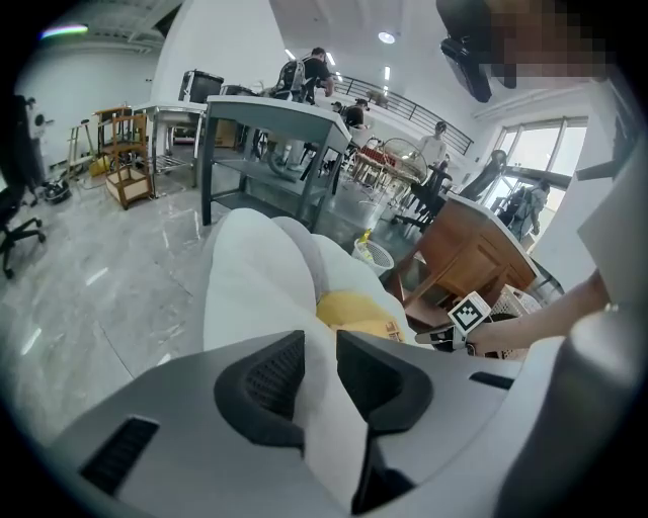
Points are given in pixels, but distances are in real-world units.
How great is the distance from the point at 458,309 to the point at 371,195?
7.682ft

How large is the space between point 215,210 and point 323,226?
2.886 ft

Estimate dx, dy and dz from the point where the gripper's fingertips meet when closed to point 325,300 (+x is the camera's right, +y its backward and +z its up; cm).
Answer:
(0.0, -42.4, -10.7)

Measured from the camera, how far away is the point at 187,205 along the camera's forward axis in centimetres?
98.1

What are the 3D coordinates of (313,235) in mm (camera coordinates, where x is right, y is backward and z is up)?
(-42, -637, 89)

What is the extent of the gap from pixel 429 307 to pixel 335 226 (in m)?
0.88

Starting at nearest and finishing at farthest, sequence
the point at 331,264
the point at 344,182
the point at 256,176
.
the point at 331,264
the point at 256,176
the point at 344,182

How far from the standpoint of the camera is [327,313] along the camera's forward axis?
490 mm

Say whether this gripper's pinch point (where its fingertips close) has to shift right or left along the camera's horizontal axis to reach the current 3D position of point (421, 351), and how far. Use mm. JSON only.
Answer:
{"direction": "right", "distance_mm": 45}

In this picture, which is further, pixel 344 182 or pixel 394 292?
pixel 344 182

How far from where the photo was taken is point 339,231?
1.05m

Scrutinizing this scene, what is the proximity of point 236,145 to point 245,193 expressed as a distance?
152.8 centimetres

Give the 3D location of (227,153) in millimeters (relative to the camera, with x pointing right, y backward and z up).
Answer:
(-1282, -1613, 1381)

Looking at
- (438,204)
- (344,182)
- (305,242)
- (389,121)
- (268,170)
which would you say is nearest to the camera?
(305,242)

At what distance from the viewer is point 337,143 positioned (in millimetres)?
584

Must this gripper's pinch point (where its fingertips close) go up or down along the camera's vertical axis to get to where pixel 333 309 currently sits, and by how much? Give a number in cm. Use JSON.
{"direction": "down", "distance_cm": 13.0}

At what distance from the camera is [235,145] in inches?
69.98

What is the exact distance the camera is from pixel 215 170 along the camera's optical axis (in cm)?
109.0

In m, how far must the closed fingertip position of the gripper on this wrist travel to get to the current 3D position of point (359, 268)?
0.60

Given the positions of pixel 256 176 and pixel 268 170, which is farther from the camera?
pixel 268 170

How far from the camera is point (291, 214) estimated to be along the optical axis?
1.05m

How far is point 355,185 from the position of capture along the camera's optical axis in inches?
100.55

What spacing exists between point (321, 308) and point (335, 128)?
0.66m

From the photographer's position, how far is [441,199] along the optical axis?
110.1cm

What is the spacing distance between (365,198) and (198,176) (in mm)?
1946

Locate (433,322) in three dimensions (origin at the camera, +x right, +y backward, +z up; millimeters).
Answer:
(695, -794, -417)
